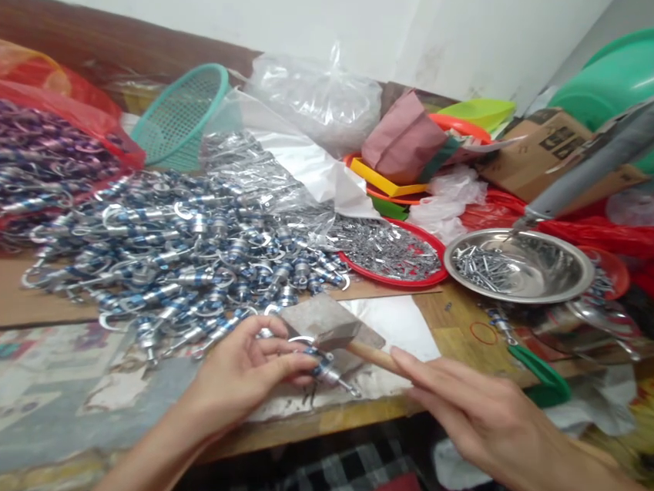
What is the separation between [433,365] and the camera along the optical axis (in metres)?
0.179

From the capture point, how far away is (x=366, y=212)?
1.593ft

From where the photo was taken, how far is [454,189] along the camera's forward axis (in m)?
0.440

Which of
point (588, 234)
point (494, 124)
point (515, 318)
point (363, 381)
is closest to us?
point (363, 381)

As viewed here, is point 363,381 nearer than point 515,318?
Yes

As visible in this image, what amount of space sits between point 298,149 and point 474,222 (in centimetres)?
40.8

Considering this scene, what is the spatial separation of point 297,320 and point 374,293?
144 mm

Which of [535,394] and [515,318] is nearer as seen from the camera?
[535,394]

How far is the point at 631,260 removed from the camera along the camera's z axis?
42.8 cm

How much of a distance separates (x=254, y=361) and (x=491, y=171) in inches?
22.95

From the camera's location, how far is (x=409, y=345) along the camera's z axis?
310 mm

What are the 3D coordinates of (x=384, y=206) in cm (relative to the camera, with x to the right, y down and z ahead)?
(13.9, -12.2, 56.6)

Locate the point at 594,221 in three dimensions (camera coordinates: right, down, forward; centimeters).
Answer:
(57.7, -7.0, 45.8)

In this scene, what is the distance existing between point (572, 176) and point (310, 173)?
1.199 ft

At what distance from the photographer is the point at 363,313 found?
0.344m

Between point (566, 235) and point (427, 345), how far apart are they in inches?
16.73

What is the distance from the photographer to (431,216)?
495 millimetres

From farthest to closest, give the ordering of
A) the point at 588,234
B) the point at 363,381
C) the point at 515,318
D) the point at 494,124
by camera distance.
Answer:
the point at 494,124 > the point at 588,234 > the point at 515,318 > the point at 363,381

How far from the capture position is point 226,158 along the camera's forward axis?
1.388ft

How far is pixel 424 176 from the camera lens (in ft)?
1.528

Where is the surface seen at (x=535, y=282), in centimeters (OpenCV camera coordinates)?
(37.7, 8.9, 39.6)

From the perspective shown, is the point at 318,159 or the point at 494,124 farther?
the point at 494,124

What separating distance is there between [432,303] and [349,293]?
0.140 metres
